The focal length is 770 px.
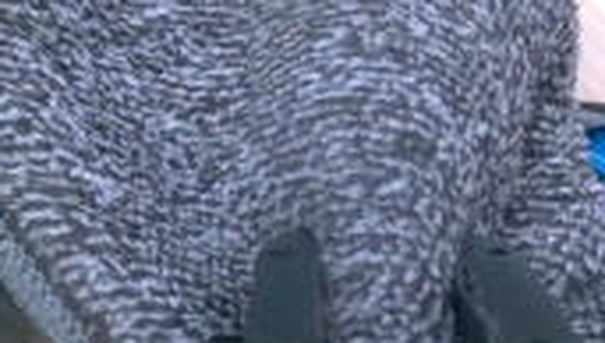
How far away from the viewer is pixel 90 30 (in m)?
0.106

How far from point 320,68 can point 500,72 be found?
26mm

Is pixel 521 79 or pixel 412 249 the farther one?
pixel 521 79

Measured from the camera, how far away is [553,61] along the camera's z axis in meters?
0.125

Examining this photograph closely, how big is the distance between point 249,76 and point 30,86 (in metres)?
0.029

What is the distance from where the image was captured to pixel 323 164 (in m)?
0.096

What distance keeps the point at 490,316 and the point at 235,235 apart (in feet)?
0.114

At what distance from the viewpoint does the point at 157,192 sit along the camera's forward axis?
3.87 inches

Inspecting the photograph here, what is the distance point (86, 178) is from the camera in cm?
9.4

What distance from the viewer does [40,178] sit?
92mm

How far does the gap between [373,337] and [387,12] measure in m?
0.046

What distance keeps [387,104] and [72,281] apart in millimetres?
44

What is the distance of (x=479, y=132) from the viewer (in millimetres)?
102

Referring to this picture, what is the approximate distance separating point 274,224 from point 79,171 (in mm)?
25

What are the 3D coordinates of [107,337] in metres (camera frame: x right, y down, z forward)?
(-0.022, 0.019, 0.087)

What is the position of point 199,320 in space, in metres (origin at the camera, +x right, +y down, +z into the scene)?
(-0.012, 0.018, 0.089)

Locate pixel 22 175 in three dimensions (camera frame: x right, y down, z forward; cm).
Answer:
(-3.3, 0.1, 9.2)

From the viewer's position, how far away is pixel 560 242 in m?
0.102

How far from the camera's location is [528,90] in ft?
0.383
